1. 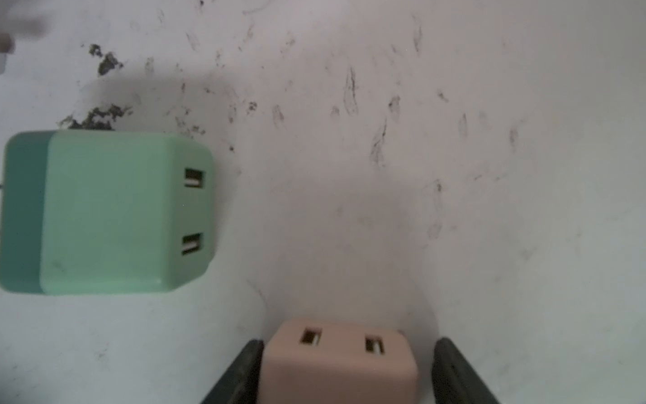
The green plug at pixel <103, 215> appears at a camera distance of 3 in.
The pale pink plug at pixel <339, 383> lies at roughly 3 in from the camera.
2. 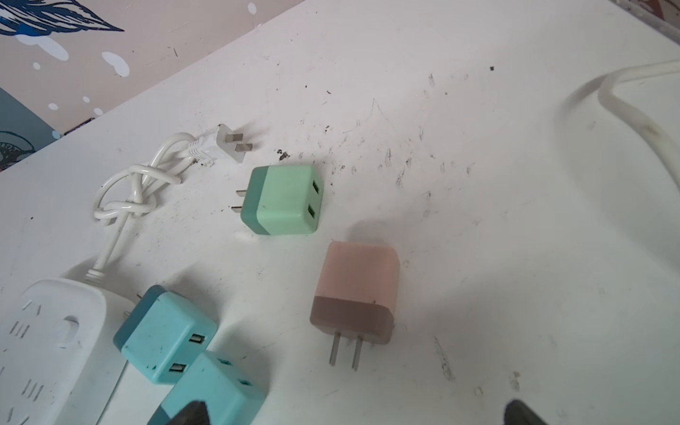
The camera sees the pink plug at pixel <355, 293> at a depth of 6 in.
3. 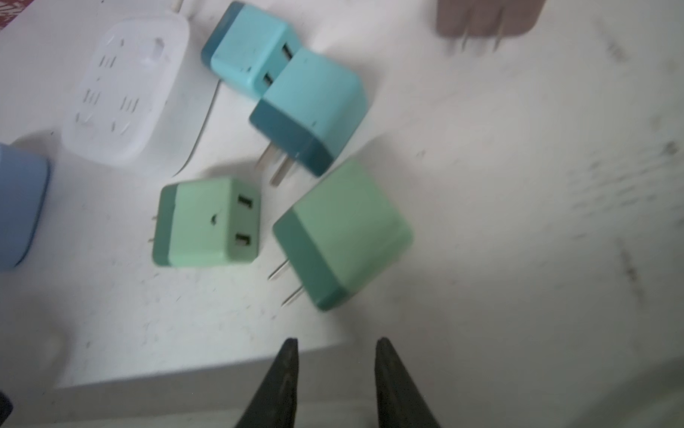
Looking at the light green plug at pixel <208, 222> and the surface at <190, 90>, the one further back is the surface at <190, 90>.
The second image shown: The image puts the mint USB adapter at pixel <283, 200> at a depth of 8 in.
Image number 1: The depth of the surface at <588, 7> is 4 in.
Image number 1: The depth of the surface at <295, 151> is 4 in.
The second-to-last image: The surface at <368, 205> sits 9 in from the camera.
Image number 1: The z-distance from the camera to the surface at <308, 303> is 4 in.
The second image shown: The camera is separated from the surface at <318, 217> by 9 in.
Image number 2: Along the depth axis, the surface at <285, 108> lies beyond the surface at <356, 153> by 2 in.
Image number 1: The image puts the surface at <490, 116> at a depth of 4 in.
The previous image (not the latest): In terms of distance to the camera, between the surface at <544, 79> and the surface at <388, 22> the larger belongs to the surface at <388, 22>.
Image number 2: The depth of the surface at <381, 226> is 8 in.
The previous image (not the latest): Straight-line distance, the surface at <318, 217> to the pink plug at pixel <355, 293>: 3 in.
